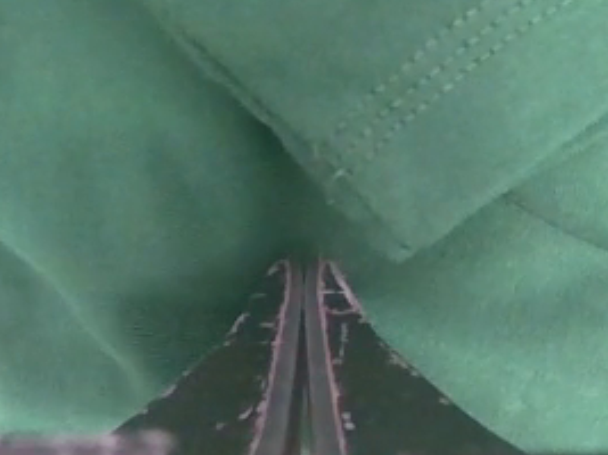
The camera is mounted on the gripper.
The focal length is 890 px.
What's the front-to-back distance from the spot at (342, 296) to the spot at (493, 303), relative to the camera? In millimeters, please. Reply in plain English.
21 millimeters behind.
What's the front-to-back distance from the spot at (274, 328) to the spot at (121, 26), relative to the camera? In millimeters, please. Reply in plain English.
27 millimeters behind.
Estimate the camera's range to the spot at (155, 130). In millimeters, please. Reply in plain English.
Roughly 140 millimeters.
Find the depth of the spot at (174, 80). In millimeters, please. Reply in plain English.
Estimated at 139 millimeters.
